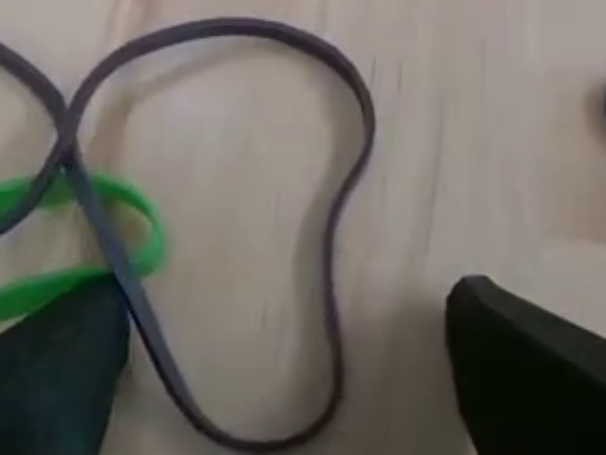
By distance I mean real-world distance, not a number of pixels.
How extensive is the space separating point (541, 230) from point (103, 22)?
0.09 meters

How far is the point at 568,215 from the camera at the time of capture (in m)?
0.13

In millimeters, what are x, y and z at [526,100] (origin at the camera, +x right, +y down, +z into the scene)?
(42, -24, 135)

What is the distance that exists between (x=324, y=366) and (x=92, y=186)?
0.05 m

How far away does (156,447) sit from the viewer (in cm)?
10.0

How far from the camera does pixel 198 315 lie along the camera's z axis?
109mm

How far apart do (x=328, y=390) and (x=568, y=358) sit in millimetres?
38

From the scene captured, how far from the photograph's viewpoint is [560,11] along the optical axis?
0.15 metres

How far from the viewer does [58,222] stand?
4.41 inches

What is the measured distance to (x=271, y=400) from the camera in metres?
0.10

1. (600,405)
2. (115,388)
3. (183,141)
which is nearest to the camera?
(600,405)

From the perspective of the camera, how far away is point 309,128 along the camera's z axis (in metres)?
0.13

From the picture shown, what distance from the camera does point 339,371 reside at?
10.8 cm

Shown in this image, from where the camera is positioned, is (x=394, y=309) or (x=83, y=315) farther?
(x=394, y=309)

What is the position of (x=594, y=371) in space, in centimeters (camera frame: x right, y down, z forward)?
(3.1, 1.5, 7.9)

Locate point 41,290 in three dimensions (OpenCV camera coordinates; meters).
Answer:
(-0.042, 0.010, 0.107)

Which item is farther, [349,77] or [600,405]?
[349,77]

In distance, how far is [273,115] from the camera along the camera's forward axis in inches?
4.99

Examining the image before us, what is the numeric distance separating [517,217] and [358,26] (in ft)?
0.16

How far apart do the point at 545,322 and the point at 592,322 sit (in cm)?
3.0

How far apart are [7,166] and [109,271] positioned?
2.7cm

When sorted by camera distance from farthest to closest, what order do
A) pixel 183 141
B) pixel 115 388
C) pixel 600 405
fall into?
pixel 183 141 → pixel 115 388 → pixel 600 405

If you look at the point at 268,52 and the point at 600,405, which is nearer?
the point at 600,405
